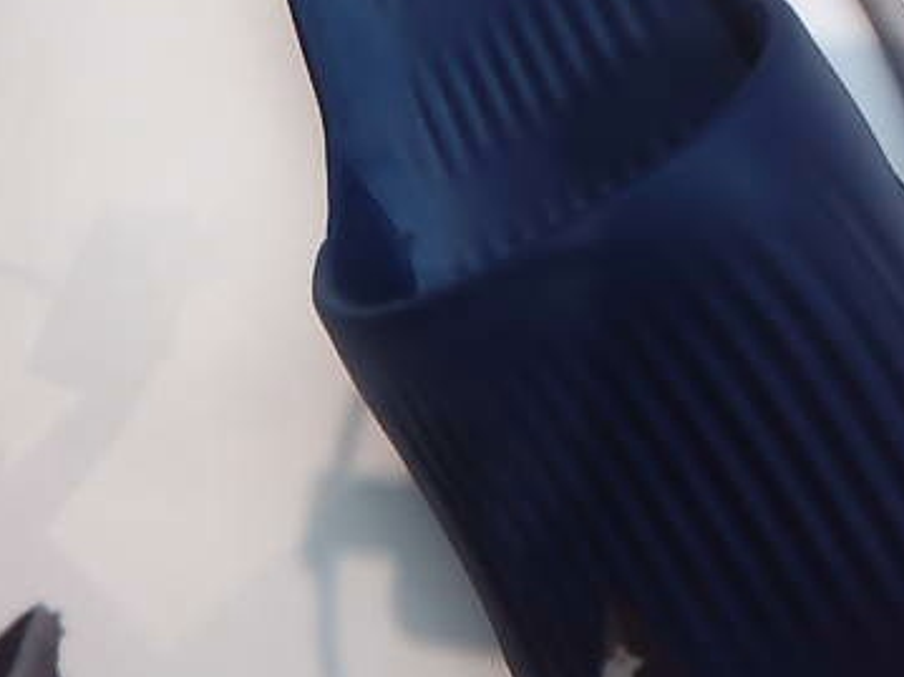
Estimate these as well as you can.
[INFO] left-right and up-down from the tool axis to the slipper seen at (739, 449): Right: 5.1 cm; down: 4.2 cm.
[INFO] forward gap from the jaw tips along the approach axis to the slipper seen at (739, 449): 6.2 cm.
